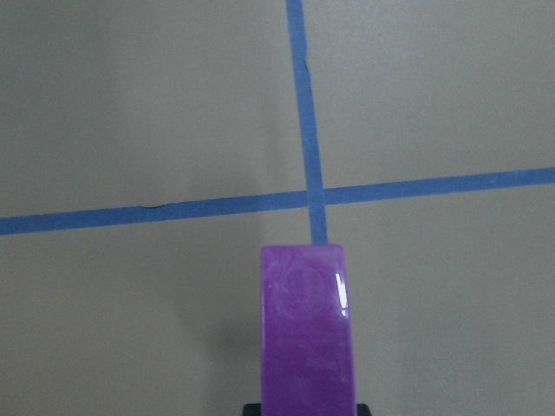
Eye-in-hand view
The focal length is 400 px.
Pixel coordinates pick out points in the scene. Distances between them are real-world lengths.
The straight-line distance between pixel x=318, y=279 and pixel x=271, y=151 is 4.5 inches.
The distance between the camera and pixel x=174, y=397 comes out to 9.1 inches.
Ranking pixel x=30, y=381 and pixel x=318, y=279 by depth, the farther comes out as pixel x=30, y=381.
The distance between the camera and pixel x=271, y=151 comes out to 9.6 inches.
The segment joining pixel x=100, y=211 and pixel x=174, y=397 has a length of 4.6 inches.
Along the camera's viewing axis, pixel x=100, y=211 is 9.4 inches out.
